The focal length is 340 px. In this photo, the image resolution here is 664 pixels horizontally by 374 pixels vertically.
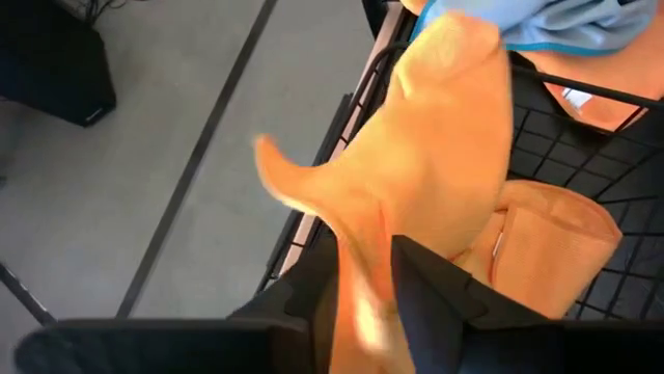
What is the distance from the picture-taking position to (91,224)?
5.796 feet

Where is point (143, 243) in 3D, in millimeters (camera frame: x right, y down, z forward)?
(-919, 256, 1605)

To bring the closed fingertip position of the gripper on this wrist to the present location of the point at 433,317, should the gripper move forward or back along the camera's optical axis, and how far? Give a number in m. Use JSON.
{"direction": "back", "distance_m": 0.038}

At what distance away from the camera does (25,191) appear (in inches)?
79.84

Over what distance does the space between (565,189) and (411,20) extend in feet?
0.757

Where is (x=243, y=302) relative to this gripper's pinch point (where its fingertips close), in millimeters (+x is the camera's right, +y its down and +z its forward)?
(-375, 428, 1223)

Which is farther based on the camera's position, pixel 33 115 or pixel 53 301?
pixel 33 115

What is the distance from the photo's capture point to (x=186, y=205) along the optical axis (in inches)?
61.39

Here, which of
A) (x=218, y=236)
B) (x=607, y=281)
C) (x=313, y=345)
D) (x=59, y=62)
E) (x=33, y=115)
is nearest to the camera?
(x=313, y=345)

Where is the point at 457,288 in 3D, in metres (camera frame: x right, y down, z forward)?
(0.025, 0.020, 0.069)

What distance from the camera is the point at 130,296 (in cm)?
156.7

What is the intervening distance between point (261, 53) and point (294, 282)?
66.94 inches

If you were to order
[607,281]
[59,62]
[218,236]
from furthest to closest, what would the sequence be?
[59,62] > [218,236] > [607,281]

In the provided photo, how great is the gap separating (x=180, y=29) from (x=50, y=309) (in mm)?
1650

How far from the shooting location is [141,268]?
157.6cm

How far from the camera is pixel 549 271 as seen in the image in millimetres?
248

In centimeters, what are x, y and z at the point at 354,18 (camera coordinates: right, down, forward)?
(8.3, -74.2, 144.5)

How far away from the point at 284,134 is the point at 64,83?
1184 mm

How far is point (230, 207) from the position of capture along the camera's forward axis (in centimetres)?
146.2

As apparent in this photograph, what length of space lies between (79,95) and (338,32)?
1.398 metres

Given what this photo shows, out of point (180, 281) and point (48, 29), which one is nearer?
point (180, 281)

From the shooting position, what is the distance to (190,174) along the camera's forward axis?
1594mm

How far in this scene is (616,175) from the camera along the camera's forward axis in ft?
0.917

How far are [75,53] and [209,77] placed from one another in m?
0.803

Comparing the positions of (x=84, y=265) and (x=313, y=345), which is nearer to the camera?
(x=313, y=345)

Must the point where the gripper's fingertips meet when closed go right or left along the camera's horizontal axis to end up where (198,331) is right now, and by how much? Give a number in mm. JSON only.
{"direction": "left", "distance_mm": 24}

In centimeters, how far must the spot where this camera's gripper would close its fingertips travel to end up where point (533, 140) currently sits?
27.2
